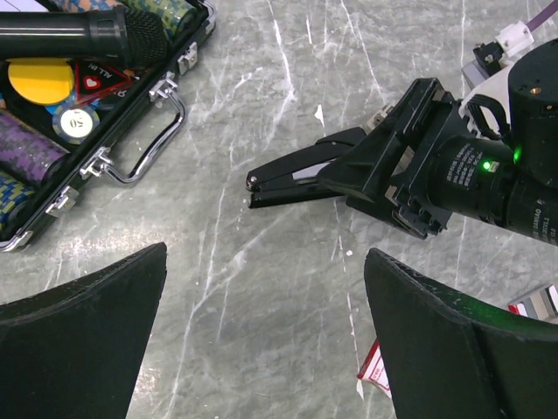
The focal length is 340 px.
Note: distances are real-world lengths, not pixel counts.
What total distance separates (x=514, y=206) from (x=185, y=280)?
275 millimetres

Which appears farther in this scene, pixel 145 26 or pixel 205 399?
pixel 205 399

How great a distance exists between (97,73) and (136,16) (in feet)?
0.23

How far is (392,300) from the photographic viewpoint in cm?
11.1

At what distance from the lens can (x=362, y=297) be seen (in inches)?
14.62

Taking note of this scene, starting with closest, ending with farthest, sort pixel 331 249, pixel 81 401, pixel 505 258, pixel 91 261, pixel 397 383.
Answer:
1. pixel 81 401
2. pixel 397 383
3. pixel 91 261
4. pixel 331 249
5. pixel 505 258

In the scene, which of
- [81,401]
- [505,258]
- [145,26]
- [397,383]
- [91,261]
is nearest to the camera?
[81,401]

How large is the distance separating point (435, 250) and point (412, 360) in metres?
0.34

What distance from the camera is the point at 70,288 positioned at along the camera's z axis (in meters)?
0.09

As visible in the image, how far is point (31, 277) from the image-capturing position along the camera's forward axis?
30.1 centimetres

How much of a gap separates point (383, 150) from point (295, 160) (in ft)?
0.38

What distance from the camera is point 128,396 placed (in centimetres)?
11.3

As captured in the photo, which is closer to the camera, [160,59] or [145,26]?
[145,26]

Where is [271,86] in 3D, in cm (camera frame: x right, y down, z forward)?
(-0.8, -14.0, 38.8)

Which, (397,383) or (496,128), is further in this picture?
(496,128)

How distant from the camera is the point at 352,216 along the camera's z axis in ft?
1.26

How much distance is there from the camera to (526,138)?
17.1 centimetres

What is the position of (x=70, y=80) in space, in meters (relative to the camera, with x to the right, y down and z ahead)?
(-0.194, -0.120, 0.315)

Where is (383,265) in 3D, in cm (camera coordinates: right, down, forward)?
(3.7, 2.0, 12.1)

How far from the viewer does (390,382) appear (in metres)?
0.11

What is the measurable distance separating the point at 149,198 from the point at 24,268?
12.4 cm

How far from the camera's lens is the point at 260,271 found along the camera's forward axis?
1.149 ft

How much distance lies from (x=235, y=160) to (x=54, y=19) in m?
0.19
